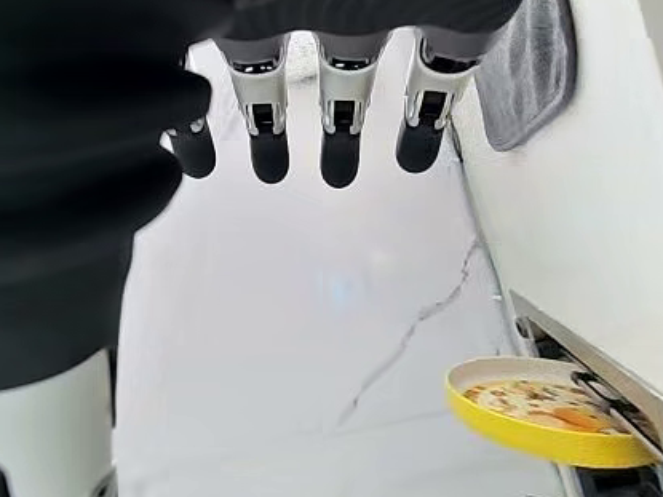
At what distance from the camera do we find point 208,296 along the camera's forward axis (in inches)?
33.32

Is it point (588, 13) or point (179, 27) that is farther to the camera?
point (588, 13)

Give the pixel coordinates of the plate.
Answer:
[550,414]

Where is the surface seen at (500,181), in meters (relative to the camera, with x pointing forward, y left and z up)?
(0.613, -0.199, 0.079)

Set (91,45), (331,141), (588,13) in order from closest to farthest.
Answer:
1. (91,45)
2. (331,141)
3. (588,13)

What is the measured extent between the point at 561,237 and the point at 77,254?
1.476 ft

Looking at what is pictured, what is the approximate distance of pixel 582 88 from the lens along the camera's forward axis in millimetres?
317

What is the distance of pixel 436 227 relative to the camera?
0.79m

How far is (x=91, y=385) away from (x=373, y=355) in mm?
761

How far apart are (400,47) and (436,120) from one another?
2.152 feet

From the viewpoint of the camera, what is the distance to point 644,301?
0.32 meters

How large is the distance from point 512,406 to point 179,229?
597mm

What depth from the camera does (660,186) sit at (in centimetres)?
25.9

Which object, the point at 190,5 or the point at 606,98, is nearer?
the point at 190,5

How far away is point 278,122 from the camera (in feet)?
0.61

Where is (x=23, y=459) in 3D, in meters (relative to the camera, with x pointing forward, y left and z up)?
(0.070, 0.044, -0.030)

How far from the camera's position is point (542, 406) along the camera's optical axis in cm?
45.2

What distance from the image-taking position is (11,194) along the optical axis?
5.1 cm
